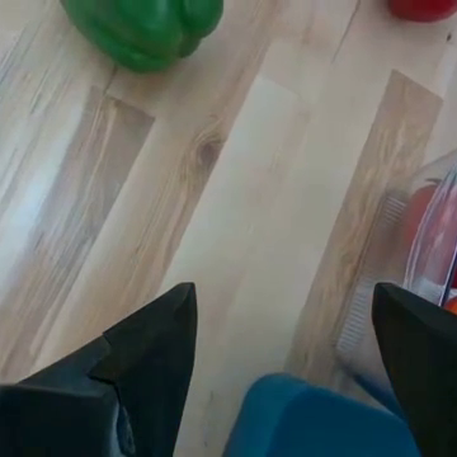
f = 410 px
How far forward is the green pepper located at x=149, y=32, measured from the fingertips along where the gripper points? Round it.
Something like 12 cm.
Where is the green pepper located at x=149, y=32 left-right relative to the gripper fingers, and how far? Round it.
Something like 6 cm left.
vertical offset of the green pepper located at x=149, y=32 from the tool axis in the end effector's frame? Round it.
The gripper should go 8 cm up.
